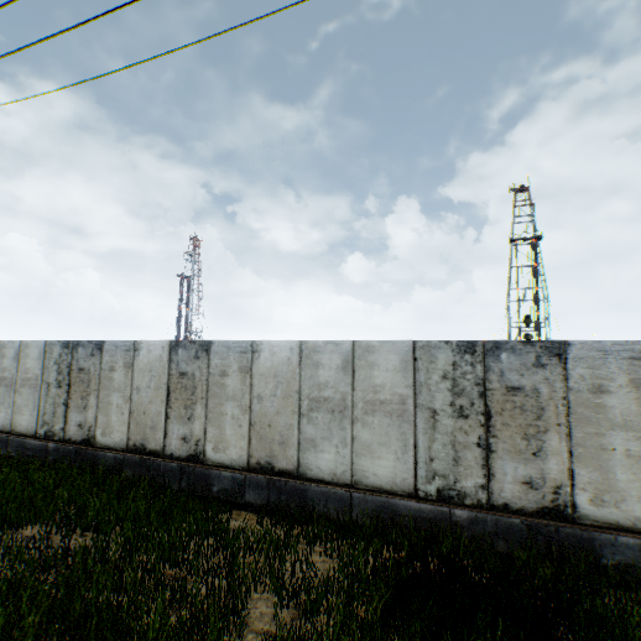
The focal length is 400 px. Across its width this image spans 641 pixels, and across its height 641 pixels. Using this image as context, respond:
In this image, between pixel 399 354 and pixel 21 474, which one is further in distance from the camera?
pixel 21 474

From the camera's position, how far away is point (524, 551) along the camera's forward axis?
6784 mm

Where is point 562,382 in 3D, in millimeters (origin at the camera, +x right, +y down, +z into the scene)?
(4063, 1066, 6986)

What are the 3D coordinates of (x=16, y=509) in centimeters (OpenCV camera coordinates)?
(-603, 375, 751)

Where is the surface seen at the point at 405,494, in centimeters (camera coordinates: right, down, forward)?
(158, 330, 764)

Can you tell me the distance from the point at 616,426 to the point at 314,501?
5.47 meters

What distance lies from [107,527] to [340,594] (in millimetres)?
4402

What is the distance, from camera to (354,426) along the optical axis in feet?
26.7

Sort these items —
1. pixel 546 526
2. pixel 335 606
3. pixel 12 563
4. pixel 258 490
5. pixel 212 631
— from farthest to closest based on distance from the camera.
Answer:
1. pixel 258 490
2. pixel 546 526
3. pixel 12 563
4. pixel 335 606
5. pixel 212 631

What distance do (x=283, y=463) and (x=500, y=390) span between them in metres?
4.58

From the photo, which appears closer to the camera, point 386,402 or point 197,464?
point 386,402

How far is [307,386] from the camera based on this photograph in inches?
337

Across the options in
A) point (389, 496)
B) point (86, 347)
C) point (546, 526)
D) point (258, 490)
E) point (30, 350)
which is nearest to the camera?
point (546, 526)

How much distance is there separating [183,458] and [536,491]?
7.41m

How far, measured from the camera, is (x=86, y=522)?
7.17m

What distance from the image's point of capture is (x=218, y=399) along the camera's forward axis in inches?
367

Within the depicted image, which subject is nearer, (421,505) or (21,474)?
(421,505)

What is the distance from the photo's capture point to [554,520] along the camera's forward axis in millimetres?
6799

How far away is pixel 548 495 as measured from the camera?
22.5ft

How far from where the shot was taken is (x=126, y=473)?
975cm

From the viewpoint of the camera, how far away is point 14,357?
40.0ft

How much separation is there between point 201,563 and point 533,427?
6.02 metres

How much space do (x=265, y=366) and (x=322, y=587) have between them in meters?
4.59
